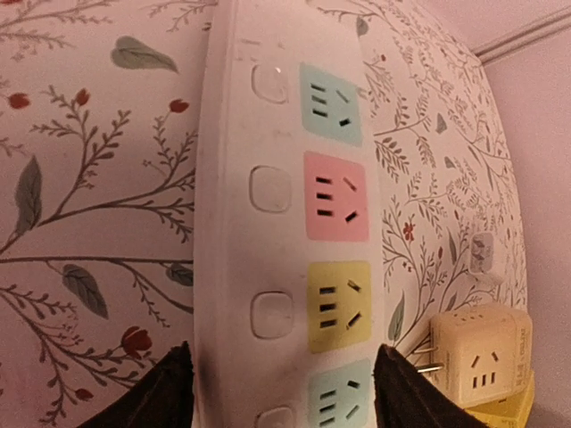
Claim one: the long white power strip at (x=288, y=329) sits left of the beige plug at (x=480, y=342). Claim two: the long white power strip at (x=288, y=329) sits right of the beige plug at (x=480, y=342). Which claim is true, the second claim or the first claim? The first claim
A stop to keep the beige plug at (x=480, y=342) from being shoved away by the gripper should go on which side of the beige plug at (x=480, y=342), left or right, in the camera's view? Right
